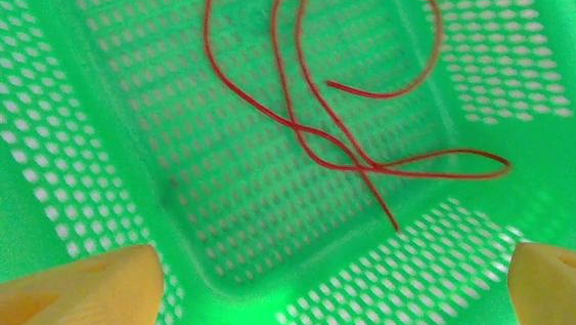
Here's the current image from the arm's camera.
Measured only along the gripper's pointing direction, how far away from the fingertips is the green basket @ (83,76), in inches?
Something like 4.7 in.
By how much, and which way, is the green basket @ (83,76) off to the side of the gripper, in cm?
12.5 cm to the left, more or less.
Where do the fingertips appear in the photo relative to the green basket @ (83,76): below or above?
The fingertips appear below the green basket @ (83,76) in the photo.
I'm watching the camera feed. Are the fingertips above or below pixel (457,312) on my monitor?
In the picture, the fingertips are above pixel (457,312).
